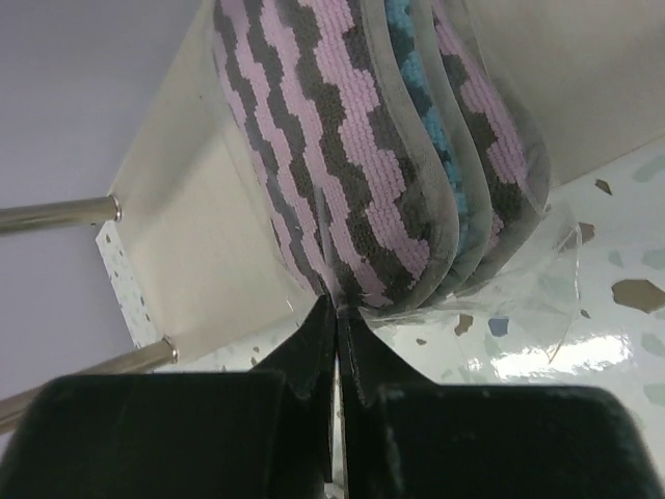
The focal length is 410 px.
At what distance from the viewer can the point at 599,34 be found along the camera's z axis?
0.174 m

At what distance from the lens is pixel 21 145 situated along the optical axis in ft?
1.457

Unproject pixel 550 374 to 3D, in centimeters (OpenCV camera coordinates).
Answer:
(11.5, 6.6, 22.4)

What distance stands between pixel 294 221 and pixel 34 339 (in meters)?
0.686

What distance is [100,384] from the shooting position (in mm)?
33

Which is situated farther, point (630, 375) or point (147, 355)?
point (147, 355)

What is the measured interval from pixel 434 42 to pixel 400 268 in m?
0.063

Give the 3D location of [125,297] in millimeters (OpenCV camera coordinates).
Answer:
(-350, 68, 659)

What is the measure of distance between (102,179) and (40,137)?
0.117 metres

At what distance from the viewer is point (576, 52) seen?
181 millimetres

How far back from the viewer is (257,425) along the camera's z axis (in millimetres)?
32

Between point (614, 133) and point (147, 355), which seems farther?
point (147, 355)

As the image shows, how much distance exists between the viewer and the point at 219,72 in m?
0.149

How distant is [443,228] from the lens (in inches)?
4.55

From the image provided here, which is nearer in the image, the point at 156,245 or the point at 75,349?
the point at 156,245

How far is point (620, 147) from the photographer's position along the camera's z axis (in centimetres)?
18.0

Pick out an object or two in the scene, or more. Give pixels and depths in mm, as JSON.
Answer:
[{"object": "sponge", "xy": [343, 156], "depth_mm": 122}]

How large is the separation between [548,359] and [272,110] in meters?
0.192
